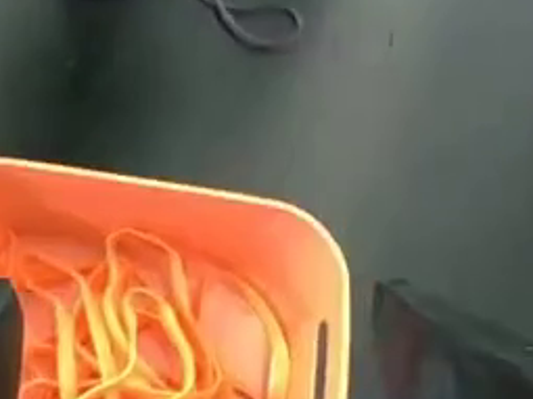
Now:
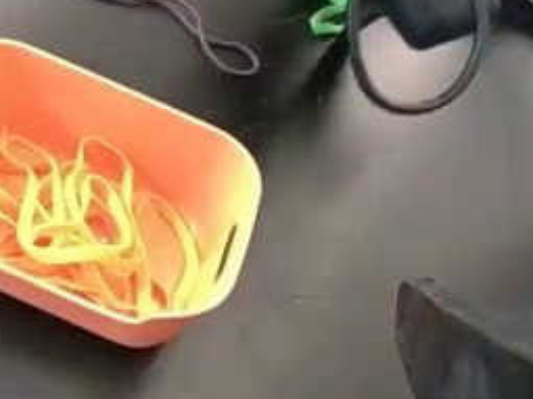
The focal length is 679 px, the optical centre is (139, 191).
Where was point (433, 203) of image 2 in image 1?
out of view
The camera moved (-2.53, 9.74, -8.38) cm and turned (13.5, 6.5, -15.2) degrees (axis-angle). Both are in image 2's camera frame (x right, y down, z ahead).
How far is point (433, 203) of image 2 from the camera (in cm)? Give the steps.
Same point in image 1: out of view, so can't triangulate
Depth by eye: about 40.9 cm
